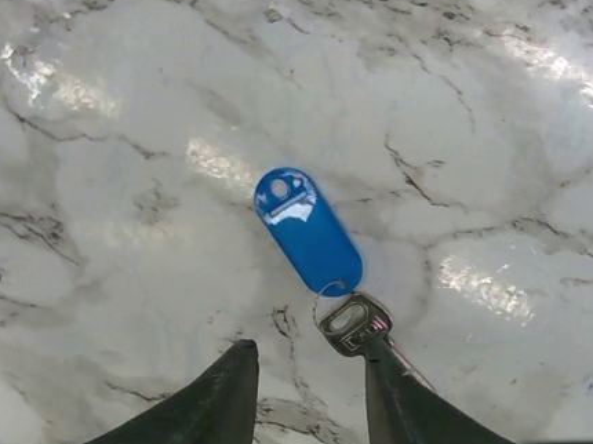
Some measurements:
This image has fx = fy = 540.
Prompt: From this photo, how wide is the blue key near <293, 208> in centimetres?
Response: 2.1 cm

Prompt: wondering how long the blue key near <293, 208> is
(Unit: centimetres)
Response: 4.8 cm

